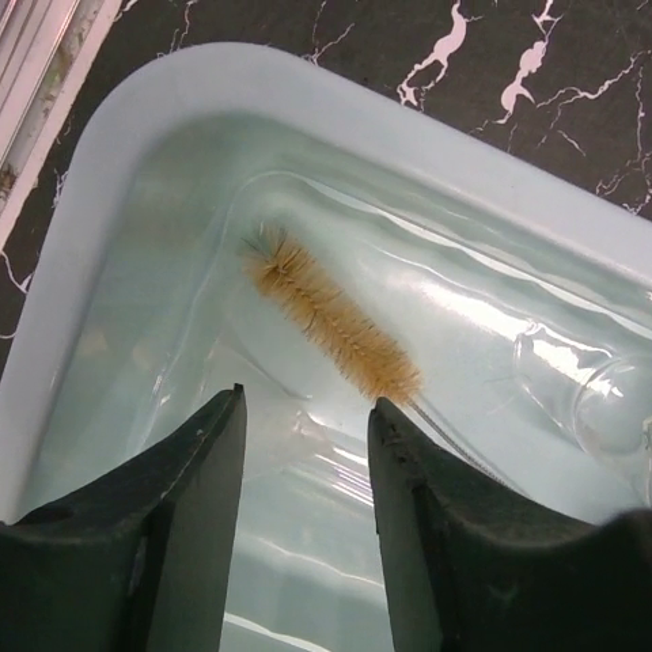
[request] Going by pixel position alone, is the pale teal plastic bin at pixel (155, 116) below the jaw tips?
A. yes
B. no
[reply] B
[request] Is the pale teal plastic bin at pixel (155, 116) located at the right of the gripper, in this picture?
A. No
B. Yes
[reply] A
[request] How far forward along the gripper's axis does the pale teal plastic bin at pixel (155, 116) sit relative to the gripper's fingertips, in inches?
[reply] 0.5 in
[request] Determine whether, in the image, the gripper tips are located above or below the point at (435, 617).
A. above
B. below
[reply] A
